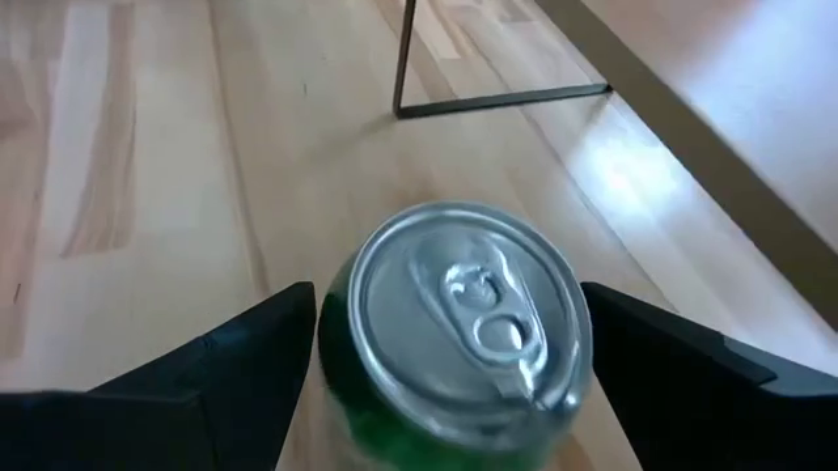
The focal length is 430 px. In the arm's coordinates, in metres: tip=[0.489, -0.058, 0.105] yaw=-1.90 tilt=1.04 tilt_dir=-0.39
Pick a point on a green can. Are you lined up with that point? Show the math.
Green can: pixel (451, 326)
Where the gripper would land, going straight down: (457, 303)
Offset right in the picture ≈ -0.005 m
Offset up in the picture ≈ -0.016 m
Picture right, in the arm's axes = (cos(yaw), sin(yaw)) = (cos(-1.90), sin(-1.90)) = (-0.323, -0.946)
Picture up, in the arm's axes = (-sin(yaw), cos(yaw)) = (0.946, -0.323)
Move = offset right × picture right + offset up × picture up = -0.005 × (-0.323, -0.946) + (-0.016) × (0.946, -0.323) = (-0.014, 0.010) m
Target = tip + move = (0.489, -0.058) + (-0.014, 0.010) = (0.475, -0.048) m
Length of the move = √((-0.014)² + 0.010²) = 0.017 m
Lined up (within 0.02 m)? 0.017 < 0.02, so yes
